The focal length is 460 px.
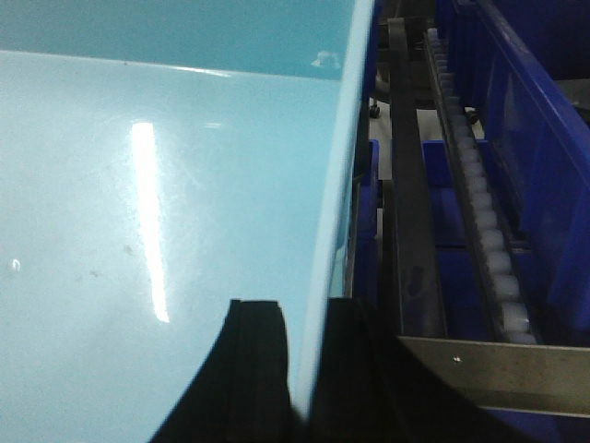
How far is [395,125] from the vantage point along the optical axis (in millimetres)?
691

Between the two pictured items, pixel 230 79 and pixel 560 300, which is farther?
pixel 560 300

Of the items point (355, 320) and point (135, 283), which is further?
point (135, 283)

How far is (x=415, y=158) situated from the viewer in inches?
24.46

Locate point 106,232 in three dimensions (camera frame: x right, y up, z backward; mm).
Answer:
(-85, -12, -208)

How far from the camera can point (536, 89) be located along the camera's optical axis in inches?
16.57

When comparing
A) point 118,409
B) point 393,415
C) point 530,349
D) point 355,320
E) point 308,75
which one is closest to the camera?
point 393,415

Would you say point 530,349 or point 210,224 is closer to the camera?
point 210,224

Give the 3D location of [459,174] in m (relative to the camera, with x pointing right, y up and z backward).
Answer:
(0.223, 0.042, -0.611)

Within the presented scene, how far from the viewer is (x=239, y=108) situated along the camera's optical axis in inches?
8.58

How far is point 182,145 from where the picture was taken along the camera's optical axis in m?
0.213

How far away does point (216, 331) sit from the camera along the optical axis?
19.1 cm

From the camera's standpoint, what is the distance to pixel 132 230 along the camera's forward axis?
208 mm

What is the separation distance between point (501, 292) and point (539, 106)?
17.9cm

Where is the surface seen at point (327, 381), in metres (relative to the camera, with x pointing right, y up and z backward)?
(0.006, -0.031, -0.080)

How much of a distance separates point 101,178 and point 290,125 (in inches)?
3.63

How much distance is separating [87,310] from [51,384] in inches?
1.24

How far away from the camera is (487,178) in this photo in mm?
588

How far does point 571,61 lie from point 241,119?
734 millimetres

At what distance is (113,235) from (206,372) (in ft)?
0.471

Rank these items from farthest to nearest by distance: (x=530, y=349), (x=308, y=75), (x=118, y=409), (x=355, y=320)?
(x=530, y=349) → (x=308, y=75) → (x=118, y=409) → (x=355, y=320)

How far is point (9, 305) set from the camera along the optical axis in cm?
20.2

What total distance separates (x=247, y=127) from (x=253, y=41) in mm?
41
